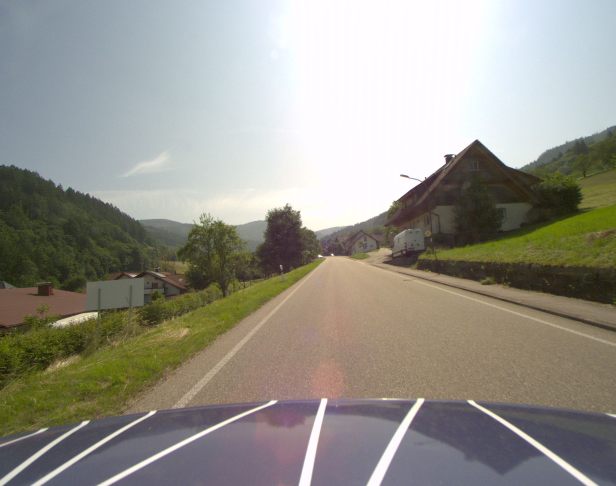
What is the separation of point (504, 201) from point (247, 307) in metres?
32.1

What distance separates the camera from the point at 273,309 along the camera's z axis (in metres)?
9.19

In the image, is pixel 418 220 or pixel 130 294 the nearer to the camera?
pixel 130 294

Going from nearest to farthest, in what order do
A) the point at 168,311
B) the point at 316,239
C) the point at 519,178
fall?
the point at 168,311, the point at 519,178, the point at 316,239

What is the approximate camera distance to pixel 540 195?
3036cm

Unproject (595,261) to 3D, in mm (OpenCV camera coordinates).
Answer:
(7601, 475, 7077)

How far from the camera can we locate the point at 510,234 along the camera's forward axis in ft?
89.6

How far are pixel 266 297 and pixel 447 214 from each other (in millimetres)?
25575

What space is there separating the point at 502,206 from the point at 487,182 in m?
3.03

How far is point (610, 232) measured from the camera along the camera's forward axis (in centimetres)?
819

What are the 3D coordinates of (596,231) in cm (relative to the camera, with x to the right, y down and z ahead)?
(938, -36, 873)

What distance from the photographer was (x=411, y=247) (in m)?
26.7

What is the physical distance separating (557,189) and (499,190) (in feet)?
21.7

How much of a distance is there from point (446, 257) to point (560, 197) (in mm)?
23908

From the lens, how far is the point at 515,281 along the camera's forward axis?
384 inches

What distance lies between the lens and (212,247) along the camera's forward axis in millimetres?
26168

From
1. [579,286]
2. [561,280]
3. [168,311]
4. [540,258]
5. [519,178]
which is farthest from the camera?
[519,178]

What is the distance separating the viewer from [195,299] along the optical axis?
3190 cm

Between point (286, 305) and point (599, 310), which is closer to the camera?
point (599, 310)

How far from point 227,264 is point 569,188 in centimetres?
3743

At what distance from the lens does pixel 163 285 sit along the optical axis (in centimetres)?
5450

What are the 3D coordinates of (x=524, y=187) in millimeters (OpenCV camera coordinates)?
(23111, -5889, 29356)
